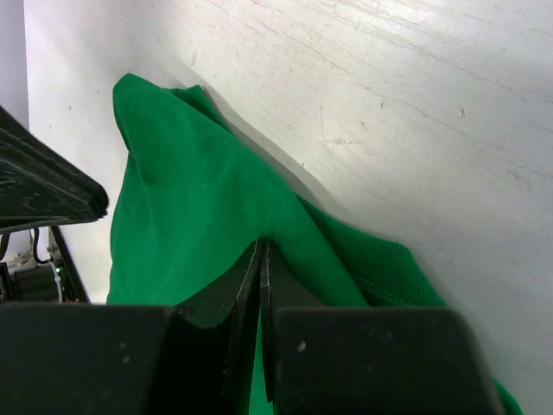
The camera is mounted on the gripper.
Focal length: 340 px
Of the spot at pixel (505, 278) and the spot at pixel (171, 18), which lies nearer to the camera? The spot at pixel (505, 278), I think.
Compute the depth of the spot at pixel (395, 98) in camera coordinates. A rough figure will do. Roughly 106 millimeters.
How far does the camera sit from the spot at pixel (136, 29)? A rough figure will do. 234 millimeters or so.
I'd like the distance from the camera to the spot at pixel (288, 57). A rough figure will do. Around 136 millimeters.
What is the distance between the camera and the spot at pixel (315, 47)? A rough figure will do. Estimated at 126 millimeters.
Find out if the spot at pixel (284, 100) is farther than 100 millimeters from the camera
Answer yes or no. Yes
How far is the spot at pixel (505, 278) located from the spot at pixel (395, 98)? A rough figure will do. approx 61 millimeters
